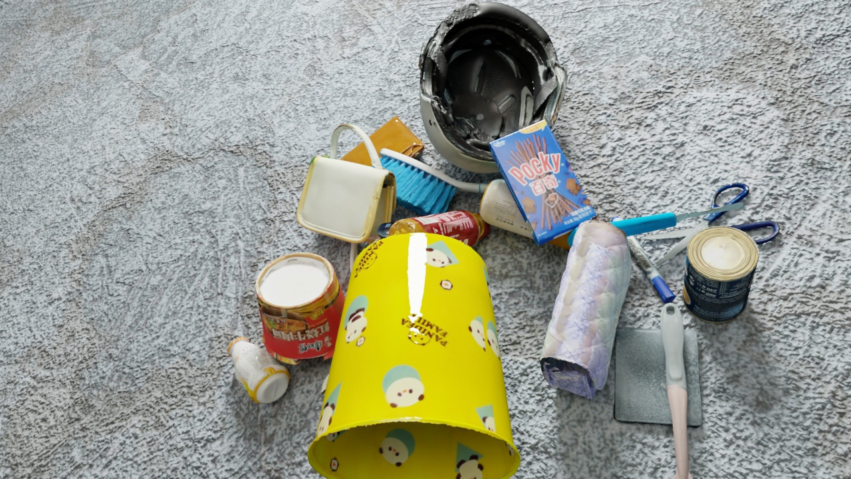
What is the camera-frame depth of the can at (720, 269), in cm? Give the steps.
Opposite edges: (720, 226), (720, 322)
Physical size across the line of sight: about 11.5 cm
Size in the image = 322 - 226 = 96 px
Focal length: about 610 px
Depth = focal length * physical size / size in the image = 610 * 11.5 / 96 = 73.1 cm
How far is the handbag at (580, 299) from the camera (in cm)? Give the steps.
Opposite edges: (609, 222), (567, 390)
Physical size across the line of sight: about 21.1 cm
Size in the image = sqrt((609 - 567)^2 + (390 - 222)^2) = 173 px
Depth = focal length * physical size / size in the image = 610 * 21.1 / 173 = 74.4 cm
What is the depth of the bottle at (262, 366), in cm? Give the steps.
Opposite edges: (228, 345), (284, 393)
Physical size across the line of sight: about 10.7 cm
Size in the image = sqrt((284 - 228)^2 + (393 - 345)^2) = 74 px
Depth = focal length * physical size / size in the image = 610 * 10.7 / 74 = 88.2 cm
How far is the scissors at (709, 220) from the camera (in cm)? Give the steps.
Opposite edges: (654, 262), (778, 234)
Physical size across the line of sight: about 17.1 cm
Size in the image = sqrt((778 - 654)^2 + (262 - 234)^2) = 127 px
Depth = focal length * physical size / size in the image = 610 * 17.1 / 127 = 82.1 cm
